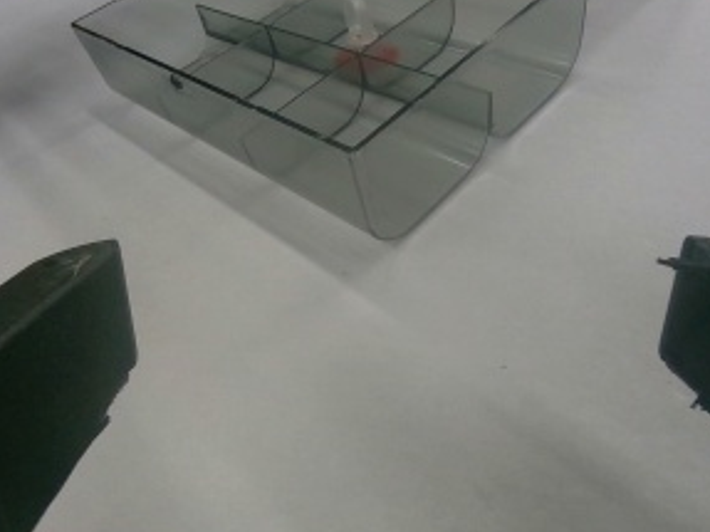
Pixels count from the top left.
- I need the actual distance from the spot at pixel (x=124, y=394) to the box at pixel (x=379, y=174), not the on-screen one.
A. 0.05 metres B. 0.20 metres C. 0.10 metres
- C. 0.10 metres
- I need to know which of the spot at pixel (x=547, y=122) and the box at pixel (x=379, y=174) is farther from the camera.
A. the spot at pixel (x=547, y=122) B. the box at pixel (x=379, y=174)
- A. the spot at pixel (x=547, y=122)
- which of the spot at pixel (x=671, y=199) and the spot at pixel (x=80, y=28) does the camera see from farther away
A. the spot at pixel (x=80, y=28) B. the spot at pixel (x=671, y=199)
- A. the spot at pixel (x=80, y=28)
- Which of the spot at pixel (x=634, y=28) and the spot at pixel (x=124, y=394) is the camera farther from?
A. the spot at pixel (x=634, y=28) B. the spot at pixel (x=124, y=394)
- A. the spot at pixel (x=634, y=28)
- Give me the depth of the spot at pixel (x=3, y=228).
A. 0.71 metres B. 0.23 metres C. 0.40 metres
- B. 0.23 metres
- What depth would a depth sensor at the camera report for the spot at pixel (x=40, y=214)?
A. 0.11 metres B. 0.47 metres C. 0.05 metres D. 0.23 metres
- D. 0.23 metres
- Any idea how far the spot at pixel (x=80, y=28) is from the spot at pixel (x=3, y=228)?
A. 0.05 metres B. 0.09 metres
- B. 0.09 metres
